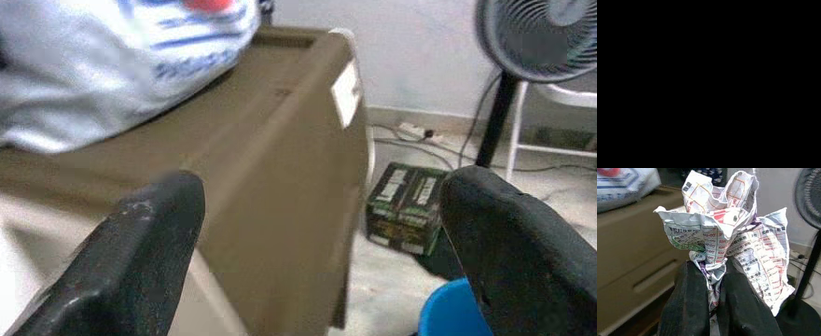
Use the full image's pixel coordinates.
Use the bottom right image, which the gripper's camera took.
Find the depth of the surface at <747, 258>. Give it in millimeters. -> 106
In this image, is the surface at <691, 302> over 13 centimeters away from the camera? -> no
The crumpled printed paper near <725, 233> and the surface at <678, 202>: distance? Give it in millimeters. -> 399
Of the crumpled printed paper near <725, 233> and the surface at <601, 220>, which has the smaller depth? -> crumpled printed paper near <725, 233>
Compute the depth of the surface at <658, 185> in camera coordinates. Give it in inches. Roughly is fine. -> 21
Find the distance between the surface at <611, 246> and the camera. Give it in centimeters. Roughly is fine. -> 34
